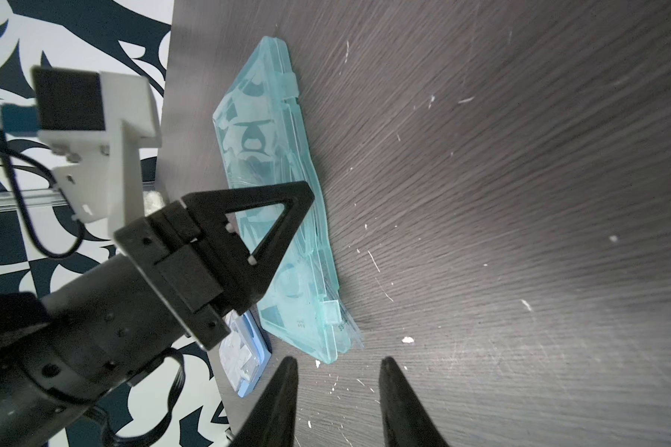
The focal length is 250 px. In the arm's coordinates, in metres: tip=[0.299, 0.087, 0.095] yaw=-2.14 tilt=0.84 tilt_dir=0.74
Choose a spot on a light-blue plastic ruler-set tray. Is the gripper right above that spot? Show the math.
Light-blue plastic ruler-set tray: at (259, 127)
Where the gripper would land: (450, 289)
Error right in the picture ≈ -0.184 m
Error up in the picture ≈ 0.094 m
Picture right, in the arm's axes = (cos(yaw), sin(yaw)) = (cos(-2.14), sin(-2.14)) = (-0.539, -0.842)
Picture up, in the arm's axes = (-sin(yaw), cos(yaw)) = (0.842, -0.539)
Move = error right × picture right + error up × picture up = -0.184 × (-0.539, -0.842) + 0.094 × (0.842, -0.539) = (0.178, 0.104) m
New position = tip + move = (0.299, 0.087) + (0.178, 0.104) = (0.477, 0.191) m
Length of the move = √(0.178² + 0.104²) = 0.206 m
Lined up (within 0.02 m)? 0.206 ≥ 0.02, so no
